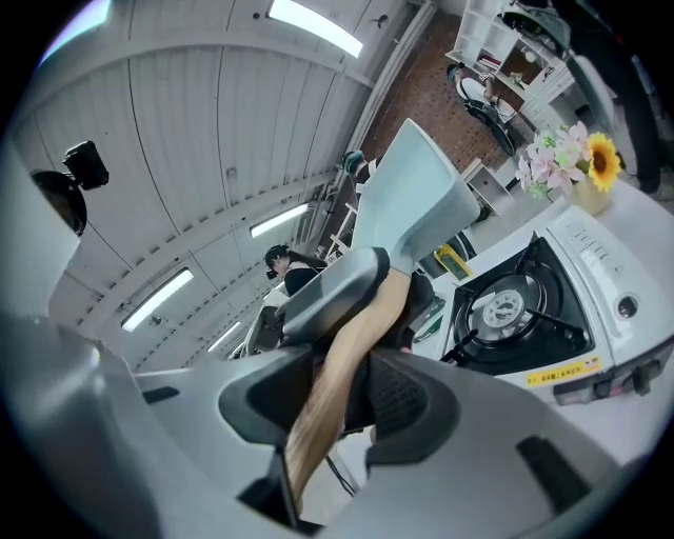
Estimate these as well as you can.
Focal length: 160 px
So is the spot at (228, 270) further from the camera than 1 m, would you say?
A: Yes
B: No
Answer: A
How far away from the viewer does the spot at (263, 148) sit?
A: 7.6 m
B: 1.7 m
C: 3.6 m
D: 0.8 m
Answer: B
Going by depth from the camera, is the spot at (428, 338) the nearer one relative to the spot at (375, 128)?
A: Yes
B: No
Answer: A
What is the range offset of the spot at (321, 150) behind the spot at (221, 208)?
A: 0.7 m
B: 0.4 m
Answer: A
Report the depth value at the spot at (478, 339).
A: 0.2 m
B: 0.1 m
Answer: A
what is distance between the spot at (375, 128) and the spot at (321, 150)
A: 2.1 m
B: 1.1 m
Answer: B
